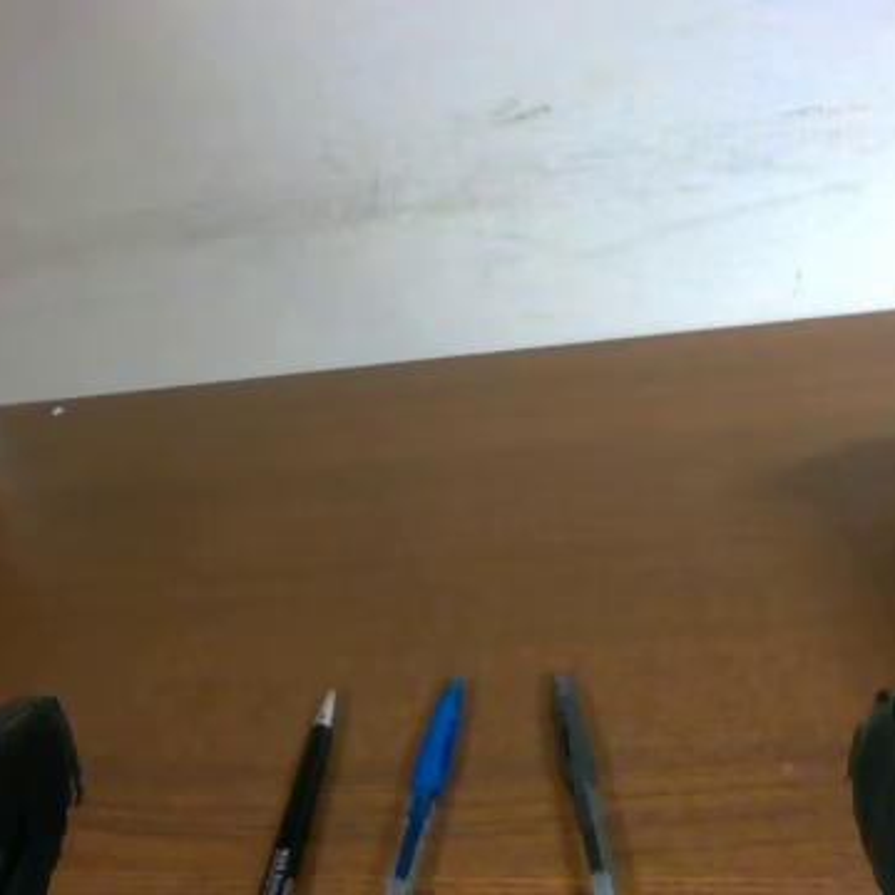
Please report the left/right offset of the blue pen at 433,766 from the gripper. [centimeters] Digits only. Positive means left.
1.5
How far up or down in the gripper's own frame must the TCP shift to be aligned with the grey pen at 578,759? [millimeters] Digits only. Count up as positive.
-148
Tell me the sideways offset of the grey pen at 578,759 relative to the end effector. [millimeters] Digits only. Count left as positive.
-35
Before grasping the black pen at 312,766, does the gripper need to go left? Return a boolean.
True
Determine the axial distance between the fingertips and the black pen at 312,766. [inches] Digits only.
5.7
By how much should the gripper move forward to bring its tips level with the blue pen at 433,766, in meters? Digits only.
0.136
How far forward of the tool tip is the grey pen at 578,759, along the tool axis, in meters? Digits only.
0.134
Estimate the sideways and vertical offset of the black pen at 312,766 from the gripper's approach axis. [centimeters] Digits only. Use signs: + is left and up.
6.1, -16.5
